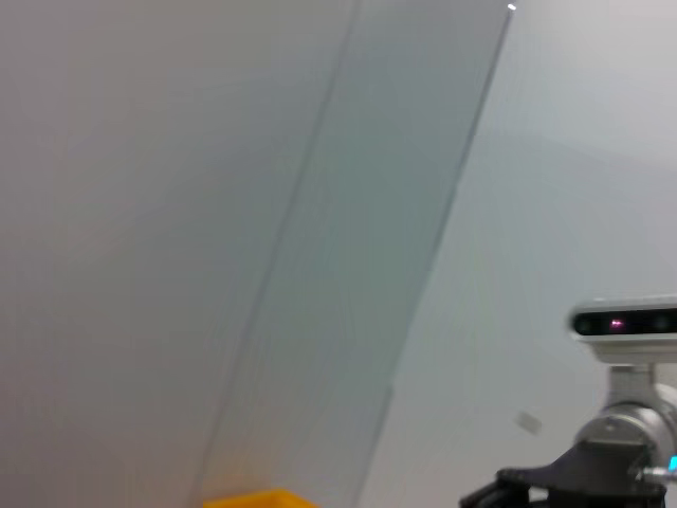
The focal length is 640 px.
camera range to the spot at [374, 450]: 946 mm
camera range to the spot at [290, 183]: 635 mm
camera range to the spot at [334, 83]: 665 mm
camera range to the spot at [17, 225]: 411 mm
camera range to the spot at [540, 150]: 930 mm
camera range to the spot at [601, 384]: 846 mm
